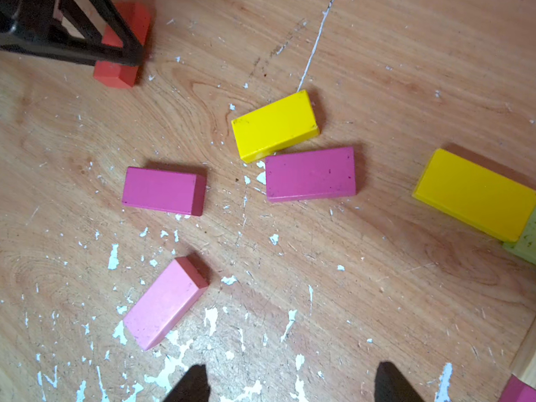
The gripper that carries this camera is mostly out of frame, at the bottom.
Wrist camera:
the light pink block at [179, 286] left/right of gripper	left
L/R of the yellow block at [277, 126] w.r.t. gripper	left
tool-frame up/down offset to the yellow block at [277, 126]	up by 5 centimetres
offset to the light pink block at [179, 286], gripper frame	left by 8 centimetres, down by 5 centimetres, forward by 10 centimetres
